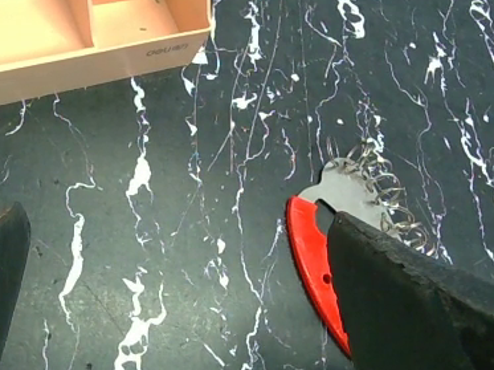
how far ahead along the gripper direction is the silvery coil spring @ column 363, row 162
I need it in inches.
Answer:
6.6 inches.
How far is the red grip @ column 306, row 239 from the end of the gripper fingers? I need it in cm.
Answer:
21.8 centimeters.
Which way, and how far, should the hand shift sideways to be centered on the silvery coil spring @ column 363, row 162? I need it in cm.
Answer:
Right 13.9 centimeters.
